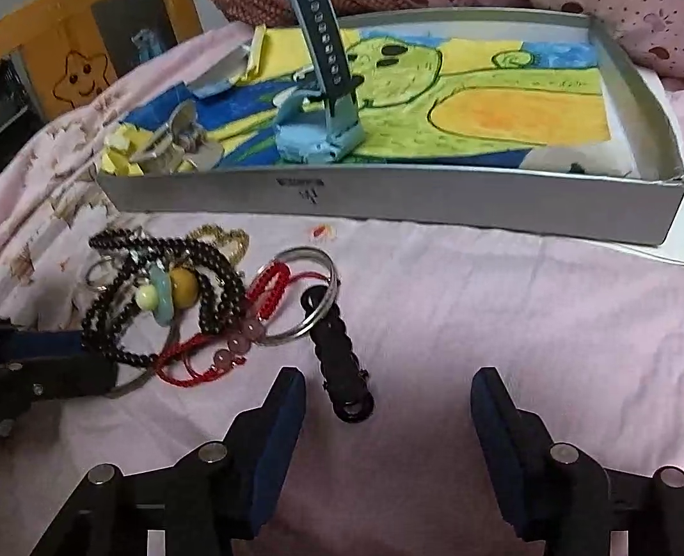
[INFO] depth of the point at [348, 361] (millimeters): 129
[INFO] depth of the black wavy clip near [340, 357] (millimeters): 131
[INFO] depth of the point at [589, 439] (millimeters): 91
